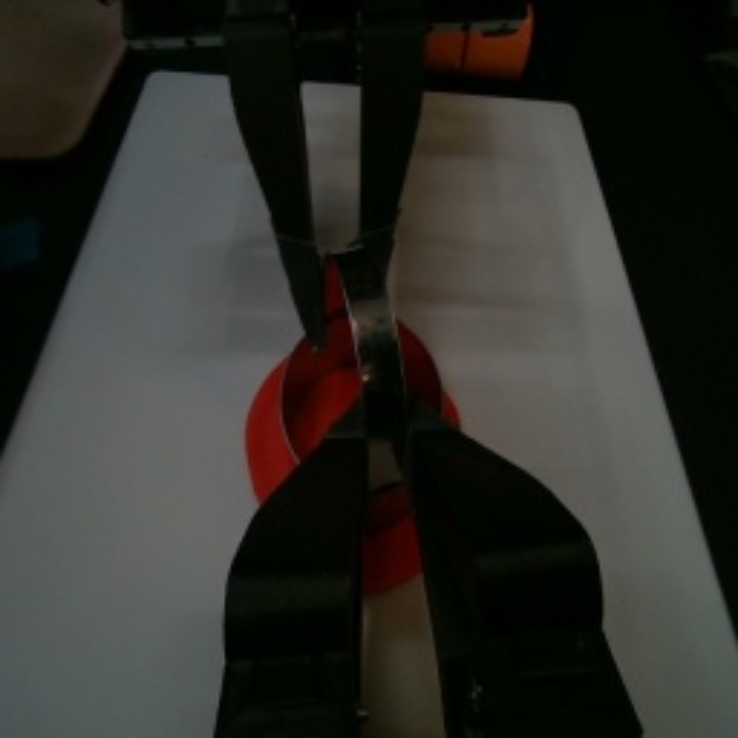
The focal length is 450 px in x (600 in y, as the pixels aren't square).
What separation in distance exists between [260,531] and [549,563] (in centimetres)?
5.1

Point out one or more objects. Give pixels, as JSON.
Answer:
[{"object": "cutter", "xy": [361, 304]}, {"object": "dough", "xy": [266, 442]}]

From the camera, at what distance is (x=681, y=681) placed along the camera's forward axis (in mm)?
147

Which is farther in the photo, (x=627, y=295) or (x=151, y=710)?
(x=627, y=295)

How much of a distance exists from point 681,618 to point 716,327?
4.16 inches

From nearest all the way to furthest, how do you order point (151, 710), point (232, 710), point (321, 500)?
point (232, 710) < point (321, 500) < point (151, 710)

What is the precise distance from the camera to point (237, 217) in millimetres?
214

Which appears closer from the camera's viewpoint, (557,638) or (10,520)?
(557,638)

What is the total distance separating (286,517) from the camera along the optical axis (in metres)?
0.090

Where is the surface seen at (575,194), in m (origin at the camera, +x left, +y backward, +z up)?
(-0.106, -0.230, 0.068)

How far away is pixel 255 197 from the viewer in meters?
0.220

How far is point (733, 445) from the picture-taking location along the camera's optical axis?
0.593 feet

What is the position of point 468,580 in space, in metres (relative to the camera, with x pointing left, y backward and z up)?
(-0.016, -0.074, -0.026)

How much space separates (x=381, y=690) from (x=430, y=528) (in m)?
0.063

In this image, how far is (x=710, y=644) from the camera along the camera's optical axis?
15.1 cm

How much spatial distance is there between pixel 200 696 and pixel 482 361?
13.7 centimetres

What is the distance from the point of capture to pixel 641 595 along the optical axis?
157 mm

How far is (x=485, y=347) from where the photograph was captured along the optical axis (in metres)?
0.192
